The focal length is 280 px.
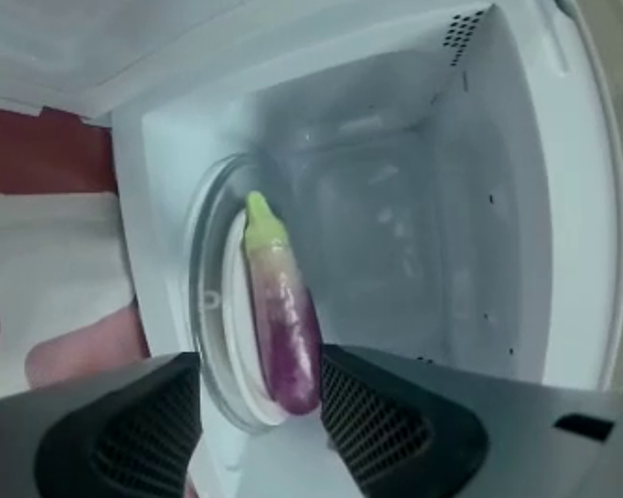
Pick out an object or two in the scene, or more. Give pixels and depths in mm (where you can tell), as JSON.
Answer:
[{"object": "eggplant", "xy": [285, 306], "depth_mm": 197}, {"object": "glass turntable", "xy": [212, 285]}]

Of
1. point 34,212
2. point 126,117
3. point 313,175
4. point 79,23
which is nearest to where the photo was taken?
point 79,23

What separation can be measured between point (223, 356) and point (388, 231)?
10.45 inches

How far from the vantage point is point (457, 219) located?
285 millimetres

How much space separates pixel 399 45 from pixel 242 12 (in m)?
0.071

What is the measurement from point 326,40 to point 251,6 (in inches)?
1.37

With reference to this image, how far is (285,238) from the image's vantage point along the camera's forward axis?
0.197 metres

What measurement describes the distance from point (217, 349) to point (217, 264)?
0.057 metres

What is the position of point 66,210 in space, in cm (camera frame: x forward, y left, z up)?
(12.0, 13.5, 1.8)

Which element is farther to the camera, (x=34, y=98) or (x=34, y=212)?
(x=34, y=212)

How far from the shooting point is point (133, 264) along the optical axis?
0.478 ft

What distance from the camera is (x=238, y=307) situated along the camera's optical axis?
0.198 metres

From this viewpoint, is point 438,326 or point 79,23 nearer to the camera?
point 79,23

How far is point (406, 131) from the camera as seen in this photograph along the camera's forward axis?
31.9 cm

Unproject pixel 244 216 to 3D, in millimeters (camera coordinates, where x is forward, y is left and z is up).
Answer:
(196, 48, 23)

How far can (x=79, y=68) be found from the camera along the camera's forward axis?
7.6cm

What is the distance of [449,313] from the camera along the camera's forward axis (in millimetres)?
353

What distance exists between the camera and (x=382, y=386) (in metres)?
0.074
